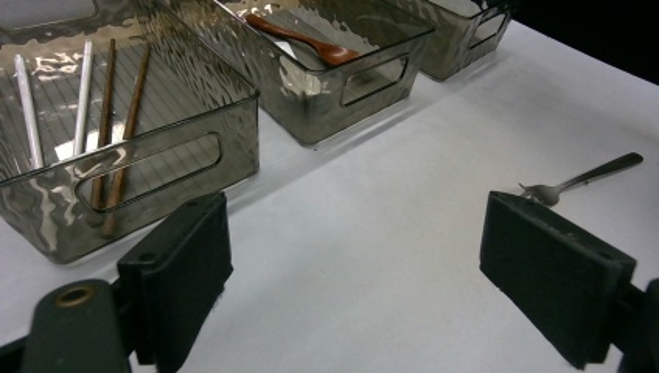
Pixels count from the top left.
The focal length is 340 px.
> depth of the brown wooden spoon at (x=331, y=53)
about 37.5 cm
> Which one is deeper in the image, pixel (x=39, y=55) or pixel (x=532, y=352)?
pixel (x=39, y=55)
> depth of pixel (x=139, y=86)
about 32.1 cm
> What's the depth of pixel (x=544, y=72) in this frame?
about 44.6 cm
